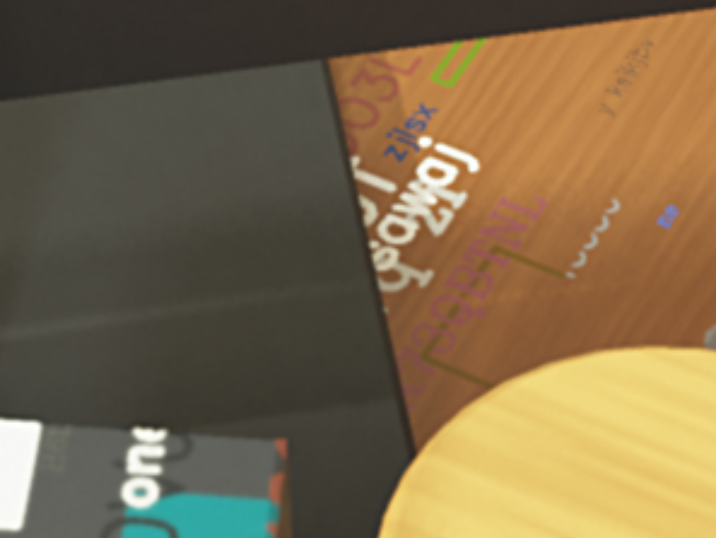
**Question:** How far does the spot at pixel <285, 230> lie from the point of view of this shot?
1) 50 in
2) 79 in
3) 20 in
4) 32 in
**Answer:** 3

**Question:** Say how far the spot at pixel <32, 351> is from the spot at pixel <702, 466>.
1) 5 in
2) 11 in
3) 7 in
4) 3 in
**Answer:** 3

**Question:** Quick check: how far is the spot at pixel <345, 153> from the spot at pixel <109, 54>?
1) 6 in
2) 2 in
3) 4 in
4) 10 in
**Answer:** 3

